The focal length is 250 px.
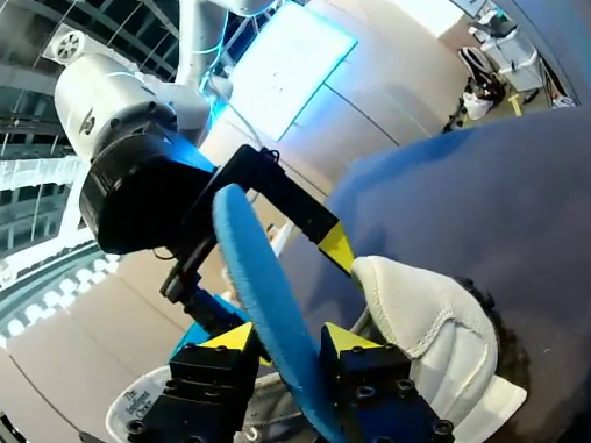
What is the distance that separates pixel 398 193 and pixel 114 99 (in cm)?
43.1

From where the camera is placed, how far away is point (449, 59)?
1844 mm

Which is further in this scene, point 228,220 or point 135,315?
point 135,315

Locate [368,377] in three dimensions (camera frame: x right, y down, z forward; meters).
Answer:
(0.025, 0.052, 0.069)

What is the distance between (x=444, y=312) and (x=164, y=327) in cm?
261.2

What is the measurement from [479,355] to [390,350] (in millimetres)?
55

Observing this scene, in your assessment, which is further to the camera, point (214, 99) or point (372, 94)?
point (372, 94)

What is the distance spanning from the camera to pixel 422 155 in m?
0.42

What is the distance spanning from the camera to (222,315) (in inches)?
6.58

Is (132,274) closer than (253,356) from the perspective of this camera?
No

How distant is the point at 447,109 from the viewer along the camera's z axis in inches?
77.00

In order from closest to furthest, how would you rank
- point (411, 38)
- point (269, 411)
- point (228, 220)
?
point (228, 220)
point (269, 411)
point (411, 38)

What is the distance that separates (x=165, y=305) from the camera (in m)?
2.19

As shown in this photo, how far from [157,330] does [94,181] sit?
8.218 feet

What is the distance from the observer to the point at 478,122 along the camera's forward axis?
1.58 m

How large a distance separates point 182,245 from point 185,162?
0.07m

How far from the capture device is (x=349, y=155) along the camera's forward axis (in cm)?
208.4

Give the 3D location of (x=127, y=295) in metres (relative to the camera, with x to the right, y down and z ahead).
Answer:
(-1.672, 0.727, 1.950)

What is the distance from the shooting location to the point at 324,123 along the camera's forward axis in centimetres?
198.5

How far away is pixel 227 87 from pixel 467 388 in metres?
0.71

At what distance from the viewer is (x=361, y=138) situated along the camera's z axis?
79.79 inches

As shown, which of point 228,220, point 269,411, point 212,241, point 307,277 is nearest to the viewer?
point 228,220

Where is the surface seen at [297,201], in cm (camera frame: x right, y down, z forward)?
(0.1, -1.2, 15.1)
